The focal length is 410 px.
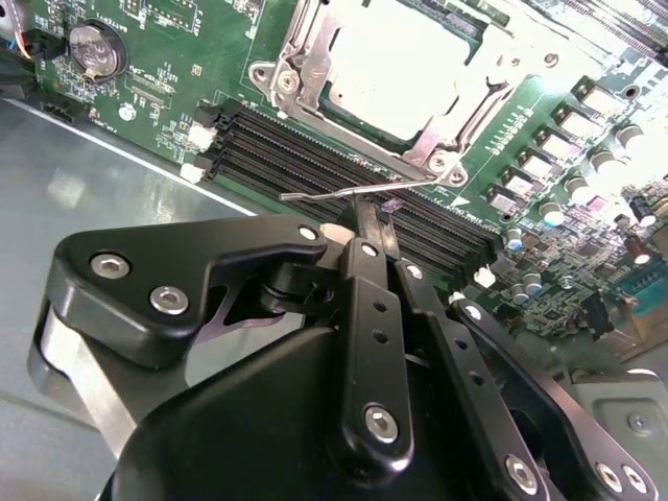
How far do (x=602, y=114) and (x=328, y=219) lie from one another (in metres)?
0.123

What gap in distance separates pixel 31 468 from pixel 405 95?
6.47 inches

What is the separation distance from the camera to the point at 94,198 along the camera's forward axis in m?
0.176

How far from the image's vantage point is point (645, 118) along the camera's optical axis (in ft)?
0.500

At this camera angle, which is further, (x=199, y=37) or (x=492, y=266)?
(x=492, y=266)

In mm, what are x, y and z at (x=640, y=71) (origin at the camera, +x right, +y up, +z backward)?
(107, 62, -143)

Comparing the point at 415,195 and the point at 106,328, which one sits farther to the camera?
the point at 415,195

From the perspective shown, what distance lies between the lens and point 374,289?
0.323ft

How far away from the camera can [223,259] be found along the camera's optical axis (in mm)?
89

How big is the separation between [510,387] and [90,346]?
0.093 meters

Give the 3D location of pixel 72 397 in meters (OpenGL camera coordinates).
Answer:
(-0.049, -0.028, -0.078)

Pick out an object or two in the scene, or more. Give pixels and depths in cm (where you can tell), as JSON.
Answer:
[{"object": "thin wire locking lever", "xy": [312, 197]}, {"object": "cpu cover", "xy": [304, 100], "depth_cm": 16.5}]

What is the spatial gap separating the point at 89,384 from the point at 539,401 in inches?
3.72

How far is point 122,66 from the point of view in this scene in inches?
6.87

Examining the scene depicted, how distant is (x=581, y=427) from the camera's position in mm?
90

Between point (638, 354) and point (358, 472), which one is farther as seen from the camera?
point (638, 354)

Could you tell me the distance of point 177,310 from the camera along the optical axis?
7.1cm

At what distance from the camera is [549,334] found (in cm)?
23.7
